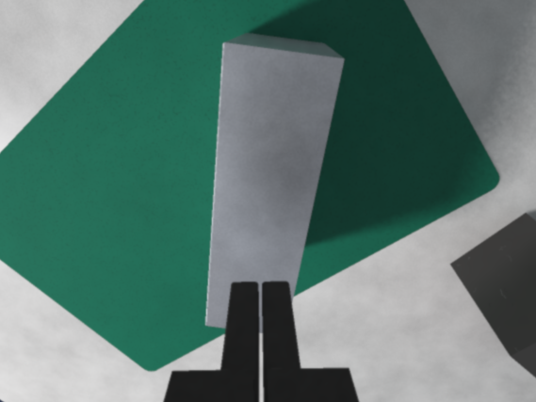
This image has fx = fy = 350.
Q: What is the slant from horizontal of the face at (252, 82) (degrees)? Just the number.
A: 0
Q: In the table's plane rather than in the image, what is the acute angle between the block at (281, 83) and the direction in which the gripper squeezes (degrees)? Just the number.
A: 83
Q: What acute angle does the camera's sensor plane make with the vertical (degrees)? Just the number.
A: 62
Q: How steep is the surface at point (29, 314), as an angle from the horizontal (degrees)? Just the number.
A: 0
